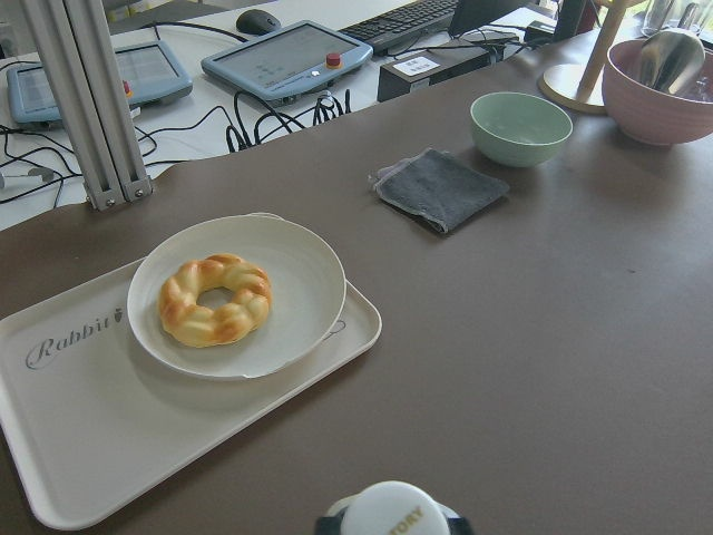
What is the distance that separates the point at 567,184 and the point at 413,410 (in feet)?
1.312

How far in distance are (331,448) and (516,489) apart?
0.475 ft

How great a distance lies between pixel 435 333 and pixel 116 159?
38.3 centimetres

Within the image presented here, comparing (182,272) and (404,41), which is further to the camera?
(404,41)

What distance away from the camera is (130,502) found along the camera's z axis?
37.0cm

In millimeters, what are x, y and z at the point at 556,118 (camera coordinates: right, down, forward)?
(269, -205, 698)

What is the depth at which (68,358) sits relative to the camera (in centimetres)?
44.9

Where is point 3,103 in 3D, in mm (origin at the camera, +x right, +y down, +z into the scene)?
(-635, -301, 926)

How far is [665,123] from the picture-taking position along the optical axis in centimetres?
68.4

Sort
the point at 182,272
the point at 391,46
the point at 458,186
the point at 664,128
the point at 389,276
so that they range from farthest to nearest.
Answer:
the point at 391,46 > the point at 664,128 > the point at 458,186 > the point at 389,276 > the point at 182,272

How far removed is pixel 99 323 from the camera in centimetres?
47.6

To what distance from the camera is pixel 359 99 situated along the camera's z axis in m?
0.992

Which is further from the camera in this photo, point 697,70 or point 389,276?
point 697,70

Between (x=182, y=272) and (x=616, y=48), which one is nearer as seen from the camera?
(x=182, y=272)

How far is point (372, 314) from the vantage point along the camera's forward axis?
0.495 metres

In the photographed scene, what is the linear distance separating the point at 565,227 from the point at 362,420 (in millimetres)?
351

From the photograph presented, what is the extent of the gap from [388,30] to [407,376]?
3.144ft

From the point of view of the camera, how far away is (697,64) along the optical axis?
0.698 meters

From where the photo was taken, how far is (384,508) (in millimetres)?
154

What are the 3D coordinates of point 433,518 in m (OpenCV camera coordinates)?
(0.022, 0.072, 0.150)

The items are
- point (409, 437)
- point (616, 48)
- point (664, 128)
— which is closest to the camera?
point (409, 437)

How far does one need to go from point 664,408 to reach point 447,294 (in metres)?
0.215

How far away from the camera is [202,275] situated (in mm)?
490
